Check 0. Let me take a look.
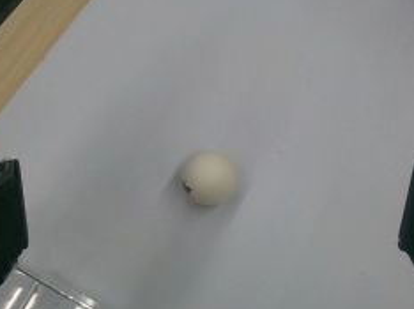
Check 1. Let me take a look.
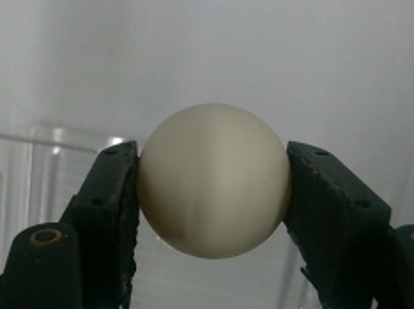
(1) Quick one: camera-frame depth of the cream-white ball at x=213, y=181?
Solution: 8.0 centimetres from the camera.
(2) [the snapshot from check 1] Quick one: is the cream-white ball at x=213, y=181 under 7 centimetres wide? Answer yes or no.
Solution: yes
